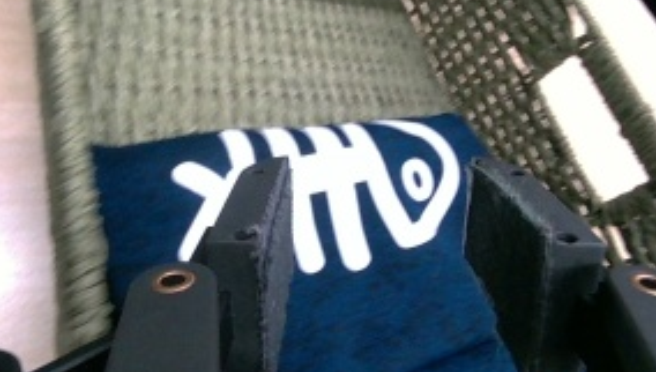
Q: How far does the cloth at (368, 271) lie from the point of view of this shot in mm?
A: The range from the camera to the cloth at (368, 271) is 208 mm.
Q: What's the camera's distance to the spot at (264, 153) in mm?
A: Seen from the camera, the spot at (264, 153) lies at a depth of 204 mm.
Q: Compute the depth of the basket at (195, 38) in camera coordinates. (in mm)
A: The camera is separated from the basket at (195, 38) by 286 mm.
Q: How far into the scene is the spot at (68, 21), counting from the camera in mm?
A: The spot at (68, 21) has a depth from the camera of 119 mm.
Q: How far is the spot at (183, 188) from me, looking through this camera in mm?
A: The spot at (183, 188) appears at a camera distance of 181 mm.
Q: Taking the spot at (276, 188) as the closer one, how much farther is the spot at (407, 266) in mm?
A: Seen from the camera, the spot at (407, 266) lies further off than the spot at (276, 188) by about 124 mm.
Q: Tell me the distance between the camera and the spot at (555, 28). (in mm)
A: The depth of the spot at (555, 28) is 280 mm.
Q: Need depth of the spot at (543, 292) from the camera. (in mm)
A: The estimated depth of the spot at (543, 292) from the camera is 74 mm.
